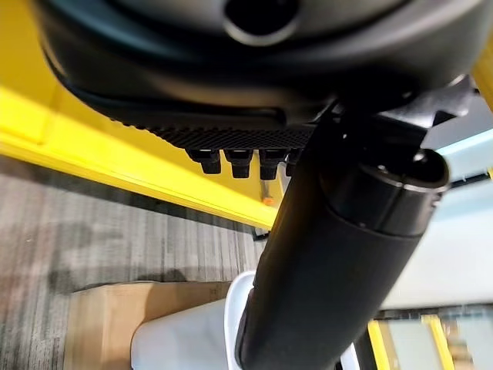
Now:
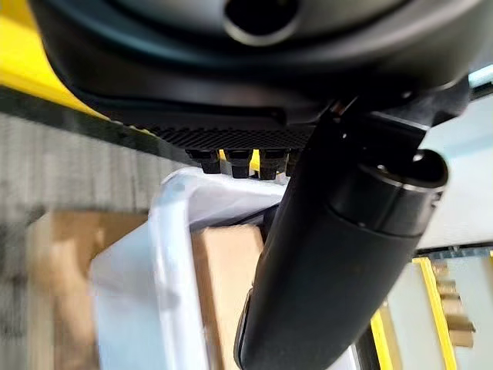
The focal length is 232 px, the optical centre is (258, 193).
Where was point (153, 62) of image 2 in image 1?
on the gripper
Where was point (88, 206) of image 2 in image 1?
[123, 270]
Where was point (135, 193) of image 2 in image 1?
[164, 254]
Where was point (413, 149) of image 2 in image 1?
on the gripper
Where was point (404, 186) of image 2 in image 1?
on the gripper
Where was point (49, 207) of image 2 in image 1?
[92, 273]
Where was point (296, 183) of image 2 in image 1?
on the gripper
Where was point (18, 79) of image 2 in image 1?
[93, 172]
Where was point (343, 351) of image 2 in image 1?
on the gripper
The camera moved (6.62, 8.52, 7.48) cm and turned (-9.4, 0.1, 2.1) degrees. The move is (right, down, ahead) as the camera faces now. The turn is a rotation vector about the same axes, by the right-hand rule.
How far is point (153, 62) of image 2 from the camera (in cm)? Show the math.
Same point in image 1: it moves with the camera, so can't triangulate
Depth by eye ≈ 5.4 cm
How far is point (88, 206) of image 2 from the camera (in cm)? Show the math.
Same point in image 1: (123, 270)
Lens distortion: small
Corrected for the turn = (123, 270) rotated by (9.4, -0.1, -2.1) degrees = (130, 234)
Shift in x = 130 - 88 = 42 px
Pixels from centre = 130 - 258 = -128 px
Depth = (focal length · move right - pixels from centre · move ahead) / shift = (232 · 6.62 - (-128) · 7.48) / 42 = (1535.84 - (-957.44)) / 42 = 2493.28 / 42 = 59.4 cm
